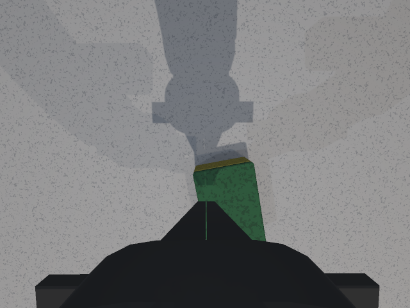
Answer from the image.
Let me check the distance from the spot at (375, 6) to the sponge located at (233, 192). about 25.3 cm
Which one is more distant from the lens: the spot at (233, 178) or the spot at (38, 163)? the spot at (38, 163)
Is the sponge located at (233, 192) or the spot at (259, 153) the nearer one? the sponge located at (233, 192)
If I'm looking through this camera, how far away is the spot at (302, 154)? about 21.3 cm
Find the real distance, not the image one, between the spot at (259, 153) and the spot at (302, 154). about 5.1 cm
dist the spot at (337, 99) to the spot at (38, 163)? about 36.4 cm
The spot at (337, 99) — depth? about 20.5 cm
